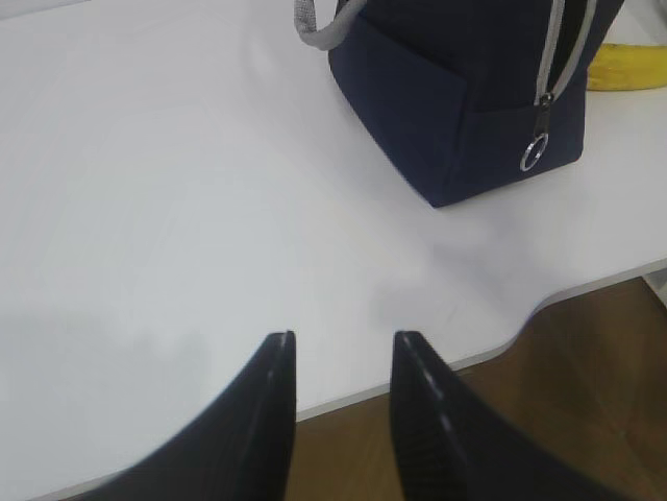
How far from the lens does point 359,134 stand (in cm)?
48.2

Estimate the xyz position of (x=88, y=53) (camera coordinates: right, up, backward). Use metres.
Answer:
(-0.279, 0.203, -0.588)

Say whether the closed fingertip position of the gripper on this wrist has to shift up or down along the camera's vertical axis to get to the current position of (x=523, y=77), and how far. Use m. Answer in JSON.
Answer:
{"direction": "up", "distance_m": 0.132}

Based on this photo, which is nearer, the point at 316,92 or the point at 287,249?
the point at 287,249

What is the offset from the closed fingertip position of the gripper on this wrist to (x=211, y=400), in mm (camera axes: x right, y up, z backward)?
(-83, -78, -219)

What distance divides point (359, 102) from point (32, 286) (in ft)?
1.004

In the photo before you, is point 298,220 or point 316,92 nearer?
point 298,220

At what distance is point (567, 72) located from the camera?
0.340 m

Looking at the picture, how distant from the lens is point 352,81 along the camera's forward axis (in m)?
0.453

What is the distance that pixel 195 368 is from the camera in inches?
13.88

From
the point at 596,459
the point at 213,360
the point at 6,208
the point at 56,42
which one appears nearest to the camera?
the point at 213,360

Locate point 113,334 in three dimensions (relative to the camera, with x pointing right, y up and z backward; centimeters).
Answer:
(-15.9, -7.3, -37.2)

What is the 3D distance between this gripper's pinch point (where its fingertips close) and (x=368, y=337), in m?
0.244

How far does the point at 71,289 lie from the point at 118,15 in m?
0.394

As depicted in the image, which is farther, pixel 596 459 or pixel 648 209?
pixel 596 459

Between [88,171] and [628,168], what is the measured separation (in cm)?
47.5

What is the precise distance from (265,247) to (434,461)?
341 millimetres

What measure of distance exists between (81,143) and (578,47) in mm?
434

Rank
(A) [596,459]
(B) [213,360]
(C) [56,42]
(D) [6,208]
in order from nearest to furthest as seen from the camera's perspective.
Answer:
(B) [213,360], (D) [6,208], (C) [56,42], (A) [596,459]

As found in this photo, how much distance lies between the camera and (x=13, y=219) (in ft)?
1.461

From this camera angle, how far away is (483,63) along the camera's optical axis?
315mm

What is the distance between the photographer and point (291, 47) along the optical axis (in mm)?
577

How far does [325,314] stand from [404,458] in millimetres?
271

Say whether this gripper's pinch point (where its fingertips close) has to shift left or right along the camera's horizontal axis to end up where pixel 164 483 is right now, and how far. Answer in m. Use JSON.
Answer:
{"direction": "left", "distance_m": 0.023}

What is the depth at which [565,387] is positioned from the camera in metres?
0.994

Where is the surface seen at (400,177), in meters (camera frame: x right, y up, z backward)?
(0.058, 0.048, -0.444)

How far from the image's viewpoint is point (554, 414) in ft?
3.174
